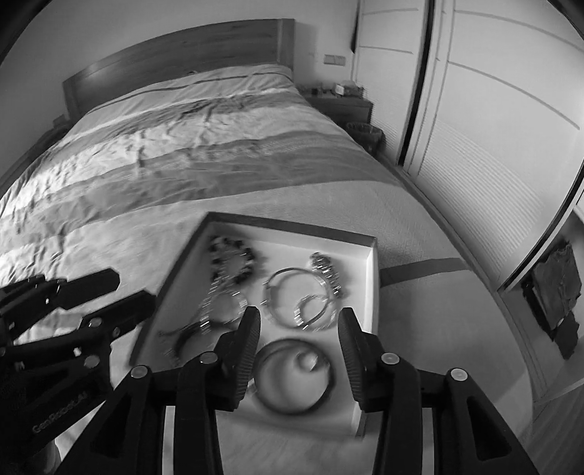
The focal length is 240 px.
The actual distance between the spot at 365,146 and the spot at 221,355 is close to one thousand five hundred twenty-three millimetres.
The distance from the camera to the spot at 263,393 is one hundred sixty-seven millimetres.
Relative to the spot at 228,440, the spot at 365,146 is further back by one thousand two hundred forty-two millimetres.
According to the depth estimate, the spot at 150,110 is nine hundred twenty-eight millimetres from the camera.
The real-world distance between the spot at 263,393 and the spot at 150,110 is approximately one thousand two hundred ninety-nine millimetres.
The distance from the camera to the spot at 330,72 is one thousand five hundred twelve millimetres.
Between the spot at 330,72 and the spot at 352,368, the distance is one thousand nine hundred seventy-nine millimetres.
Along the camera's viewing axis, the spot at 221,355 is seventy-five millimetres out.
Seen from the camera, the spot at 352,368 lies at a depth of seventy-eight millimetres.
